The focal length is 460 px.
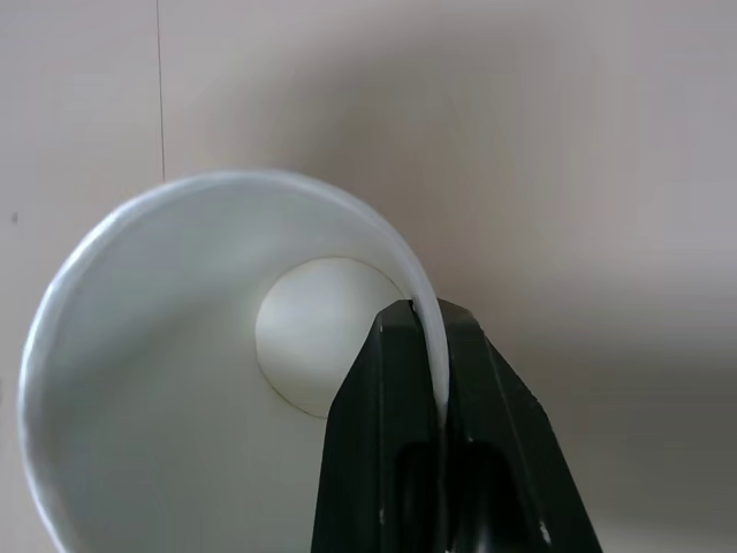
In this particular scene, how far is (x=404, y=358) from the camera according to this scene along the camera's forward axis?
67 millimetres

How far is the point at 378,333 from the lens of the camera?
0.233 ft

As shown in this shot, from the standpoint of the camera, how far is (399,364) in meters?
0.067

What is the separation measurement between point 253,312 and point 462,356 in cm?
8.1

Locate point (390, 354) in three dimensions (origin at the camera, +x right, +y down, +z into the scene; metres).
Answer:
(0.003, 0.011, 0.068)

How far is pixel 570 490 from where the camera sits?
5.8cm

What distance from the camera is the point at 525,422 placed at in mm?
61

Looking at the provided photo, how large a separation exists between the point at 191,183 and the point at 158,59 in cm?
21.5

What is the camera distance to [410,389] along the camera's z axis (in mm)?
63

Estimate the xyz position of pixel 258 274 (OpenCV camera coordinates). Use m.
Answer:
(-0.030, -0.001, 0.123)

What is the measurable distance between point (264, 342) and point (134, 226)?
2.86 inches

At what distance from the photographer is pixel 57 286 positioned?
69 mm

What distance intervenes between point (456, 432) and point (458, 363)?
0.033 feet

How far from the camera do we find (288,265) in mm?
126

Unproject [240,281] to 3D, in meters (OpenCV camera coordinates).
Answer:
(-0.034, 0.001, 0.120)

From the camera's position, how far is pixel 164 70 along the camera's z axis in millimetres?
234
